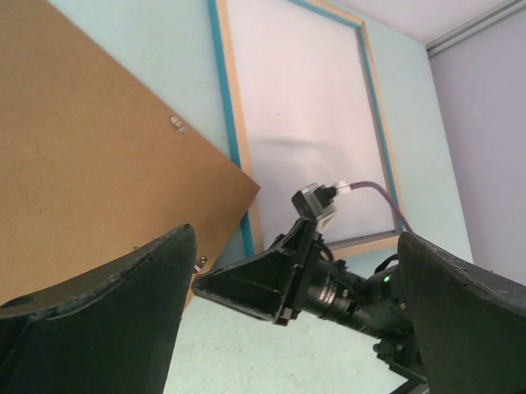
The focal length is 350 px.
The distance between the camera and the brown backing board at [80, 176] comes out to 332 millimeters.
Relative to the jaws, the side-to-side position of the brown backing board at [80, 176] is 205 millimeters to the left.
